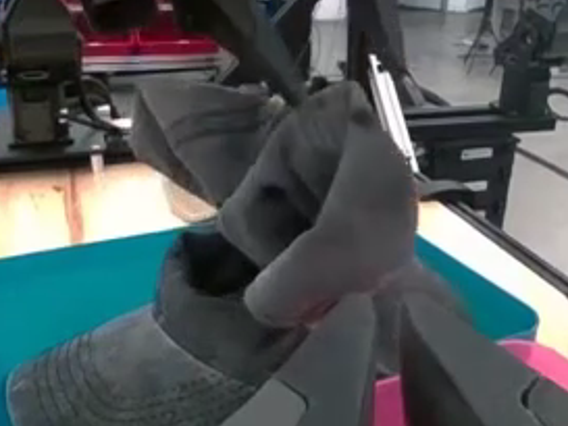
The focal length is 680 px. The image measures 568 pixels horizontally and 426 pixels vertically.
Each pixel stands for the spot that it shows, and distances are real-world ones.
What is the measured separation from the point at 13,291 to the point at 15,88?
37.5 centimetres

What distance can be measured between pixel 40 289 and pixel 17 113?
37.8cm

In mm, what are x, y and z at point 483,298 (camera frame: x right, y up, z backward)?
(110, -47, -365)

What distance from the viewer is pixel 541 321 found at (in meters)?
0.468

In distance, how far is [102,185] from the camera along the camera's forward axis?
721mm

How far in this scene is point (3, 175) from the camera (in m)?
0.748

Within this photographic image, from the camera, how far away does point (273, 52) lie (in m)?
0.290

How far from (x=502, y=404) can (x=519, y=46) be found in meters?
0.904

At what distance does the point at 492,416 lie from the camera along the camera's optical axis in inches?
2.58

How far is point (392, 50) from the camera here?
0.298 meters

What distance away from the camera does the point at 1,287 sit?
398mm

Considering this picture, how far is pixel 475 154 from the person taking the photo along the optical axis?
900 mm

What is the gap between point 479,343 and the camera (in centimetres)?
8.3

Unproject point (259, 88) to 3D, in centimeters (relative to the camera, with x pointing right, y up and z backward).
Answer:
(-1.0, 5.4, -29.4)

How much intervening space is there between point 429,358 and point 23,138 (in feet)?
2.425

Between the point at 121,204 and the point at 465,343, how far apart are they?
61.5 cm

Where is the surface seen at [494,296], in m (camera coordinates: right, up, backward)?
(0.115, -0.045, -0.361)

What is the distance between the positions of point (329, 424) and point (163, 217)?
1.937ft
